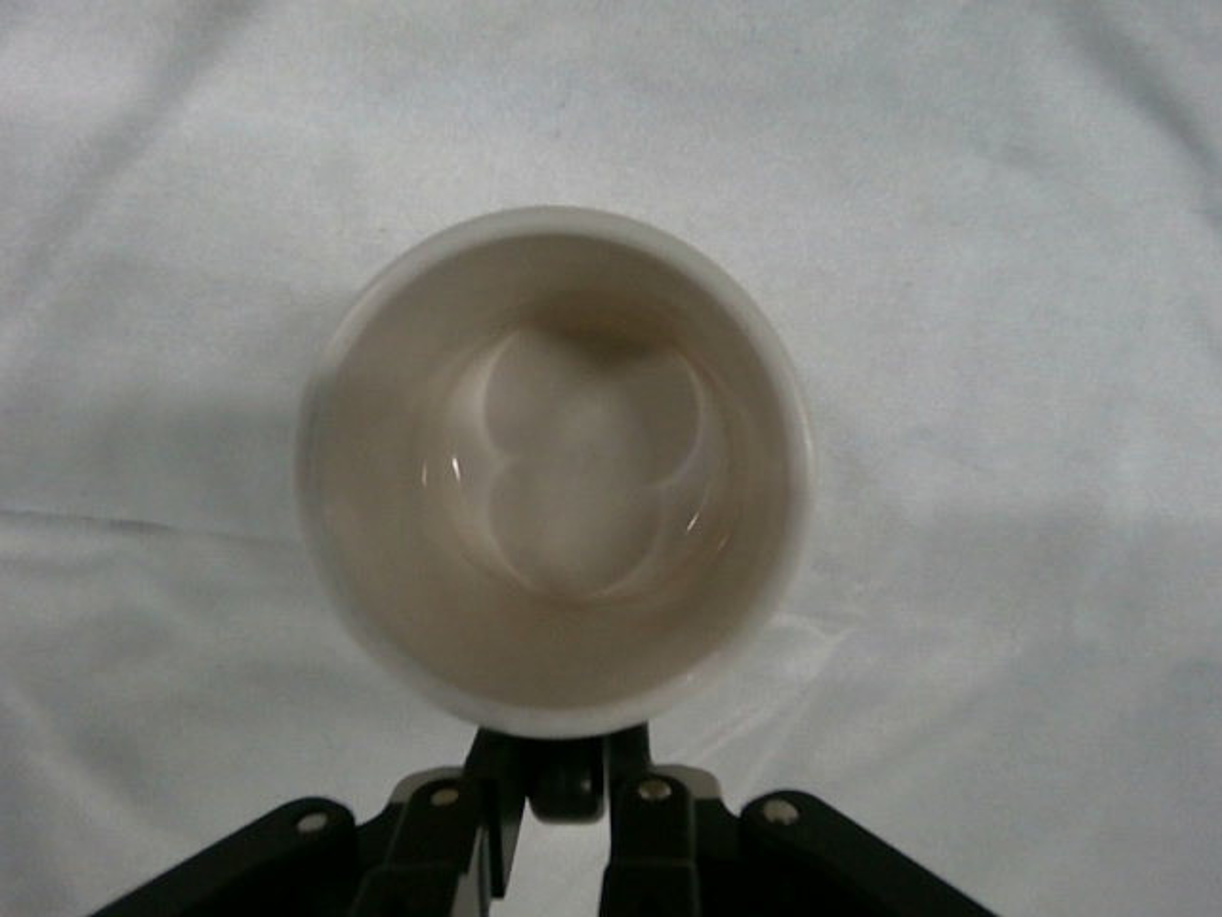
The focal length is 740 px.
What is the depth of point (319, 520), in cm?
14.8
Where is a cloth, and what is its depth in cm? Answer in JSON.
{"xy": [961, 199], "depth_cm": 22.2}
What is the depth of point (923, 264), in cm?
22.3
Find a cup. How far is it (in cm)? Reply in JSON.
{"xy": [554, 447], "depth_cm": 20.8}
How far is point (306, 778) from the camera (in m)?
0.239
